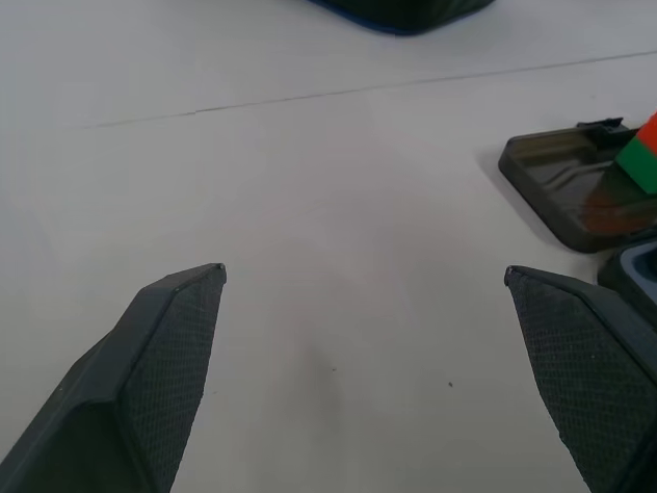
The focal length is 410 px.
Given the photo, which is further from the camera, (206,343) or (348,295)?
(348,295)

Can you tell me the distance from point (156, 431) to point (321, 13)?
42.6 centimetres

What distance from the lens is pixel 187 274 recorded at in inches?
3.56

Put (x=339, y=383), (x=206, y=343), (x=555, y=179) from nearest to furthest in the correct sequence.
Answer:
1. (x=206, y=343)
2. (x=339, y=383)
3. (x=555, y=179)

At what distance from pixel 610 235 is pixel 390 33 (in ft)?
0.889

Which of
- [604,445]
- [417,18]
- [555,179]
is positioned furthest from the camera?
[417,18]

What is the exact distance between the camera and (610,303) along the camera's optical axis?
7.2 cm

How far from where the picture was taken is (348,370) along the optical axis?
6.32 inches

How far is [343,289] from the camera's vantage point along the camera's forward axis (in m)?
0.187

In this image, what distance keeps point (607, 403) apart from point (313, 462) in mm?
97

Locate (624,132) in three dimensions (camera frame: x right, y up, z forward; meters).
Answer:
(0.196, 0.076, 0.268)

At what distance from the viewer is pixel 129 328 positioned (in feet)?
0.217

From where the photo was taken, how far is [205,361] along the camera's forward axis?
8.8 centimetres

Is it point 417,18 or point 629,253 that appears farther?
point 417,18

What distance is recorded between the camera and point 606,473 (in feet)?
0.212

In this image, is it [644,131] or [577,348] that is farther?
[644,131]

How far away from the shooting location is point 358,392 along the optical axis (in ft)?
0.508

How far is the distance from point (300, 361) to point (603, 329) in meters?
0.114

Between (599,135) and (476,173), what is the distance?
9.5cm

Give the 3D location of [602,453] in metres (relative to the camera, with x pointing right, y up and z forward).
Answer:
(0.045, -0.034, 0.066)

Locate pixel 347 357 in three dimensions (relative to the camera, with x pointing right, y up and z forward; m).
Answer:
(0.008, -0.045, 0.165)

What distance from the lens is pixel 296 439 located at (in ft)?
0.459
